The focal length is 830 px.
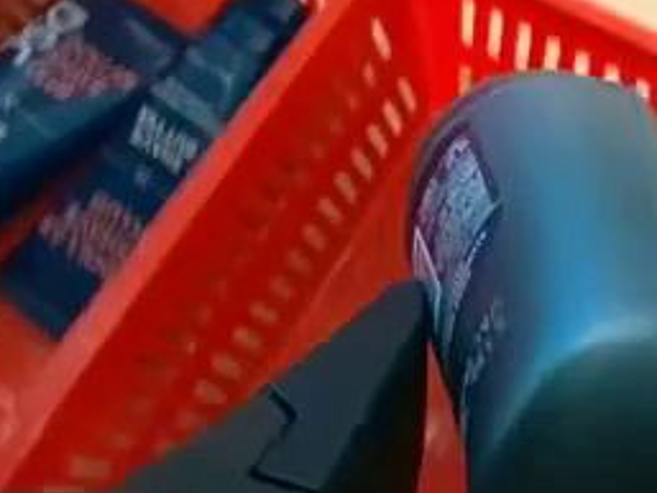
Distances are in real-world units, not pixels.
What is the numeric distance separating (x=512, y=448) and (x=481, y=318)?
1.3cm

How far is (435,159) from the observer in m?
0.102

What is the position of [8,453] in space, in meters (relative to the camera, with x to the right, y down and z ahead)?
(-0.053, 0.035, 0.159)

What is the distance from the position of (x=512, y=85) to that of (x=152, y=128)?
13.2 cm

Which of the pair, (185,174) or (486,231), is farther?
(185,174)

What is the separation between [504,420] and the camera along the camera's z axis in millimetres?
77

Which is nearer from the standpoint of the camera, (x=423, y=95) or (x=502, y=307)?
(x=502, y=307)

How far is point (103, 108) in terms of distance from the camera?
22.7 cm

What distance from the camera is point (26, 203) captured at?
23.0 cm

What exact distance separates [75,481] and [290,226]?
0.065 metres

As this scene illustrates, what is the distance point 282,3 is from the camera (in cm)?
20.9

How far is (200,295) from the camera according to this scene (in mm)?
178

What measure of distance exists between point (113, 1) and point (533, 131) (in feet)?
0.601

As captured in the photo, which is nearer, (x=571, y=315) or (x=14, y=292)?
(x=571, y=315)

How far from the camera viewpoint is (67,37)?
238 millimetres

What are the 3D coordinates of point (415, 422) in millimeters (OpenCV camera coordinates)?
(10, 19, 92)

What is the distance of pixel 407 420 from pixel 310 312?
12.4 cm

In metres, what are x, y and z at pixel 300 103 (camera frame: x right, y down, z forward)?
(-0.005, -0.029, 0.173)

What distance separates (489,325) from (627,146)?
0.084 feet

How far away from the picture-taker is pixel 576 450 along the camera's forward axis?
7.7cm

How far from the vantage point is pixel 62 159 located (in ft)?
0.738
